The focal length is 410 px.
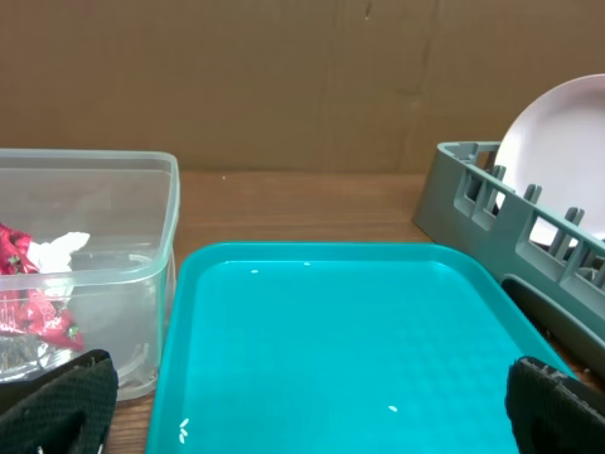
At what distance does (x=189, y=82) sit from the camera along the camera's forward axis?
1.766 ft

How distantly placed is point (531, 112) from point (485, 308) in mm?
242

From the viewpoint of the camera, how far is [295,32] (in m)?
0.529

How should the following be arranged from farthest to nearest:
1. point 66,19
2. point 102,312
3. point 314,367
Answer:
point 66,19, point 314,367, point 102,312

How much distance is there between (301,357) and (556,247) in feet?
0.801

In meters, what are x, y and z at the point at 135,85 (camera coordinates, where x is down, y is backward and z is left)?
(-0.182, -0.529, 0.214)

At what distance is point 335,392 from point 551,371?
0.224 m

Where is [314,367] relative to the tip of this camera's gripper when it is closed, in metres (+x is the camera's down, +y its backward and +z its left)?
(0.070, -0.208, -0.007)

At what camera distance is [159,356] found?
0.278m

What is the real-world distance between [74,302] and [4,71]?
0.425 m

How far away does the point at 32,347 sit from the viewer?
0.822ft

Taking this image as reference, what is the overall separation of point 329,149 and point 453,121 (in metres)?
0.201

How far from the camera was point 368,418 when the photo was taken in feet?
0.886

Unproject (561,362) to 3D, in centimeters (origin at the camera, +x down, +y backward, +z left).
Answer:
(10.9, -32.0, -20.8)

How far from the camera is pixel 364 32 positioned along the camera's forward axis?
0.543 meters

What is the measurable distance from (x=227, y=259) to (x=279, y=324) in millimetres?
97

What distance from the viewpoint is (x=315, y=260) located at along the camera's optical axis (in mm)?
420

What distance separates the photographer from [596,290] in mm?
322

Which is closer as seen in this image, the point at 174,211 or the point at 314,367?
the point at 174,211

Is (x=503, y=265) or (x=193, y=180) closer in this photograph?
(x=503, y=265)

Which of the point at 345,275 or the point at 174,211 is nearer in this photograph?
the point at 174,211

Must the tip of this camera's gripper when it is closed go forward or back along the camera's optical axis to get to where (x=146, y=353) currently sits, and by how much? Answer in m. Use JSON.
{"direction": "forward", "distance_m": 0.168}

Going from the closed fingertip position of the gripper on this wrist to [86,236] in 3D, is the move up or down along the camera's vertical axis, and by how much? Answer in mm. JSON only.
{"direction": "up", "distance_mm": 26}

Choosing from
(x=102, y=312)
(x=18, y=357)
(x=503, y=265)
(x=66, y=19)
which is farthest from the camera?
(x=66, y=19)

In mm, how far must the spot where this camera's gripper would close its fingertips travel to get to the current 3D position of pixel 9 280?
184

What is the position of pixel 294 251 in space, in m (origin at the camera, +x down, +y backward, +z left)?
(0.025, -0.418, 0.008)

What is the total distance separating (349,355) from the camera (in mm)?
317
